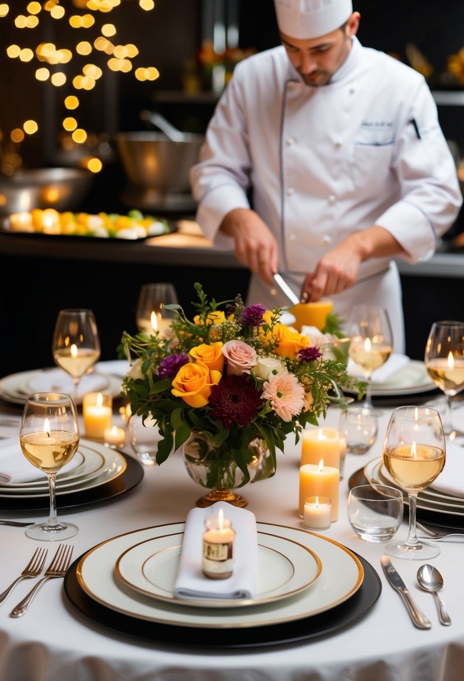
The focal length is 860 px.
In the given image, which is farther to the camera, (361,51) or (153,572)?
(361,51)

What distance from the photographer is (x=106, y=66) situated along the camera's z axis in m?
3.97

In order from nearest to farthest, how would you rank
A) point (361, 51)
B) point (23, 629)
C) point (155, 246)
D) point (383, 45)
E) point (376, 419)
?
point (23, 629), point (376, 419), point (361, 51), point (155, 246), point (383, 45)

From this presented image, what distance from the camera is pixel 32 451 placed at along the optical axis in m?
1.05

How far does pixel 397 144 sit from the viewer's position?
2271 mm

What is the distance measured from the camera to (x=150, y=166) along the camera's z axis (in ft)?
11.1

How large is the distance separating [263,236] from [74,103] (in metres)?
2.22

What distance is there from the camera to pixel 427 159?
7.24 feet

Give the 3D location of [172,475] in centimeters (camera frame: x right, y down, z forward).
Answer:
(-9, 20, 130)

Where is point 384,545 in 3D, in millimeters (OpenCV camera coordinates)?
(189, 253, 1067)

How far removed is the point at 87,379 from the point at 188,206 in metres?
1.92

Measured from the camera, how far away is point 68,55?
390 cm

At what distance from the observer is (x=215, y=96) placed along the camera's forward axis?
12.0 feet

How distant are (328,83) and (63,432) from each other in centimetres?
150

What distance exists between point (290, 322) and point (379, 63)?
1128 millimetres

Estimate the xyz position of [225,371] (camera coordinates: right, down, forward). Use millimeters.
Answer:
(-9, 39, 1113)

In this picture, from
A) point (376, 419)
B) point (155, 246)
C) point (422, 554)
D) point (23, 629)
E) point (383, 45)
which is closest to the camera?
point (23, 629)

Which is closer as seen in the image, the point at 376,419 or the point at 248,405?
the point at 248,405

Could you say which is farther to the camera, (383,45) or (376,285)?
(383,45)

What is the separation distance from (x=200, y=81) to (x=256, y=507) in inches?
116

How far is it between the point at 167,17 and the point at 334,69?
209 centimetres

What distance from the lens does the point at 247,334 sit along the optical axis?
116cm

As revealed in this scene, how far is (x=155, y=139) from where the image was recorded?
346 cm
